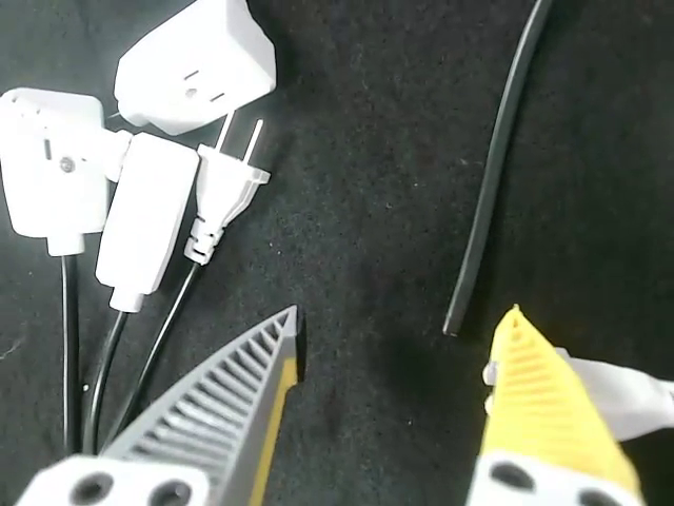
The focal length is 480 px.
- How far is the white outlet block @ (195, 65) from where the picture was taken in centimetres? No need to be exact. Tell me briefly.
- About 15 cm from the camera.
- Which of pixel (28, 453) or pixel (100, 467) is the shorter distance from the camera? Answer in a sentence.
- That would be pixel (100, 467).
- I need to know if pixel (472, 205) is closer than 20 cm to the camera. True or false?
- true
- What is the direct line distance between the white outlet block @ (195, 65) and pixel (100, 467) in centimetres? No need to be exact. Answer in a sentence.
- It comes to 12 cm.
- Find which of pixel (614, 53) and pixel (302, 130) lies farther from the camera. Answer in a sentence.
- That's pixel (302, 130).
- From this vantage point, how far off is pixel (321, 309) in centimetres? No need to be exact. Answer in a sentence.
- It's about 16 cm away.
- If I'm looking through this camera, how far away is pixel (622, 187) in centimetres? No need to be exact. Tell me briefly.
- 13 cm.
